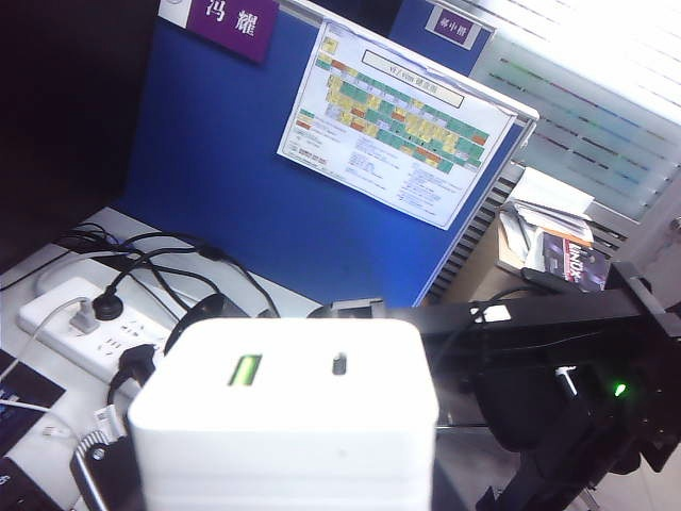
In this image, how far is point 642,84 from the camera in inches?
68.07

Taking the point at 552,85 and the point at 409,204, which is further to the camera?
the point at 552,85

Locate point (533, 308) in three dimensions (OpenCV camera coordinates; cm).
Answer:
(15.0, 4.2, 39.5)

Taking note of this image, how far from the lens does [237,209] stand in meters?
0.819

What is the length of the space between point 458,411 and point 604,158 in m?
1.135

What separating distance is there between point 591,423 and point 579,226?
5.075 ft

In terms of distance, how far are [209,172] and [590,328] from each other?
24.42 inches

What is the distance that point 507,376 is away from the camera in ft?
4.739

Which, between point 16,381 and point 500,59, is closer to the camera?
point 16,381

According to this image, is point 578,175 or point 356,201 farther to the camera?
point 578,175

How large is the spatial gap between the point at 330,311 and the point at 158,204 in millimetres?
568

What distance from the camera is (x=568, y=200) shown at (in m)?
1.904

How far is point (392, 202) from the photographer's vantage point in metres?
0.757

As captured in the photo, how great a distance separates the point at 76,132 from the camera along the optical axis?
45.6 centimetres

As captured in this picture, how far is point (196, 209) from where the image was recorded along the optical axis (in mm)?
834

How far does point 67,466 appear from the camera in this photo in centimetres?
47.4

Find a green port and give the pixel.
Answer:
(245, 368)

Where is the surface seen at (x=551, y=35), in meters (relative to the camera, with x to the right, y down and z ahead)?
(0.716, -0.783, 1.719)
